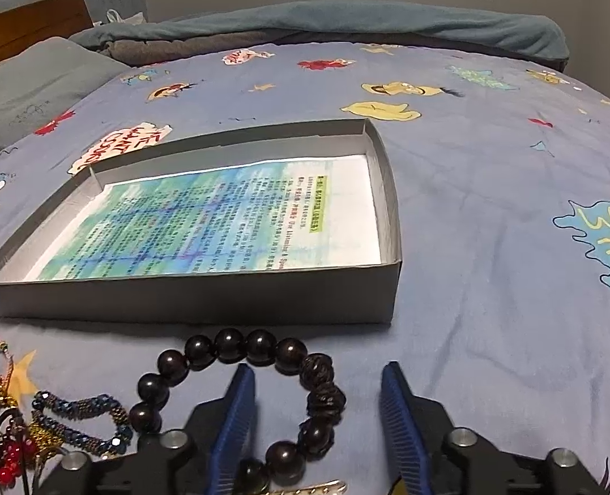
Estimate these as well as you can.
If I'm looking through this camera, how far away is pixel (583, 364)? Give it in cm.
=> 12.3
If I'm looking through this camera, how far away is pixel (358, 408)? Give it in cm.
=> 12.3
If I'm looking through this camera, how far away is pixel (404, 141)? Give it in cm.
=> 32.5
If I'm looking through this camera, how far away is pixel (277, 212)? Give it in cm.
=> 24.2
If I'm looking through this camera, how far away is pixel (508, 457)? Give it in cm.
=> 6.3
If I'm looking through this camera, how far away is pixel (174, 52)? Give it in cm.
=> 103.8
